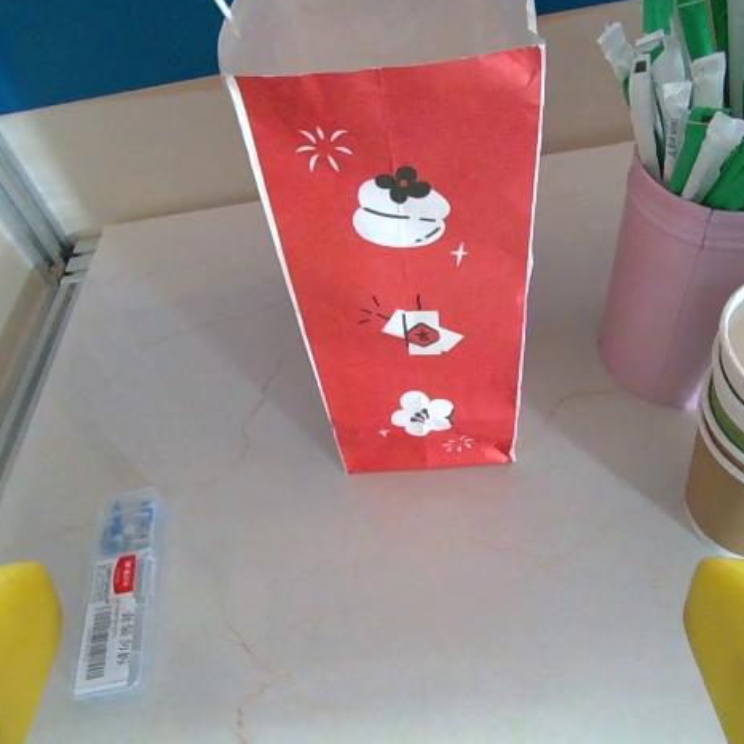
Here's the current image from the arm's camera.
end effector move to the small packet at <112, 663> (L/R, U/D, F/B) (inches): left: 5.5, down: 8.9, forward: 6.5
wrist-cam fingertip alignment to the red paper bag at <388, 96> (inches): right: 0.3, up: 2.4
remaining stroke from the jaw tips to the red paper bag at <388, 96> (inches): 6.6
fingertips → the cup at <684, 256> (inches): 11.7
